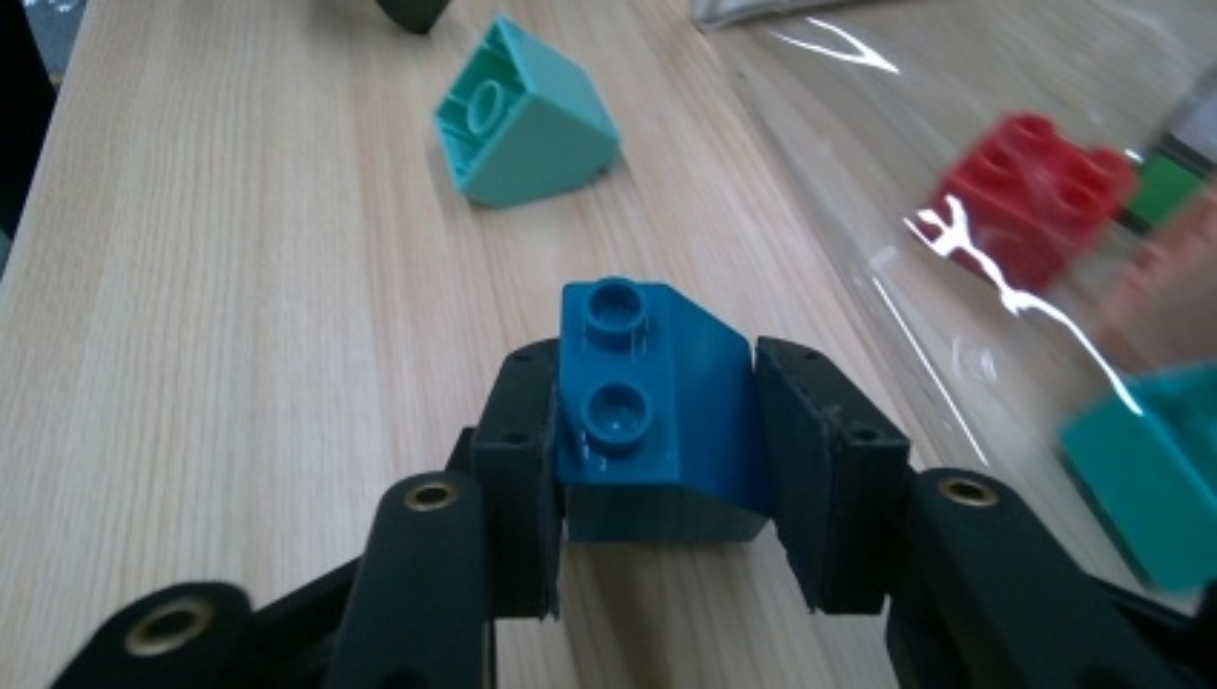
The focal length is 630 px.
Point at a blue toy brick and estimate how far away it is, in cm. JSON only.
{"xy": [526, 127], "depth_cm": 14.0}
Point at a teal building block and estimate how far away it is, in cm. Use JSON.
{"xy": [1143, 455], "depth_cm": 10.3}
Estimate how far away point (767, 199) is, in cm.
15.9
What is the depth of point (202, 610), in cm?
5.4
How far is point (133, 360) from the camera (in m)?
0.13
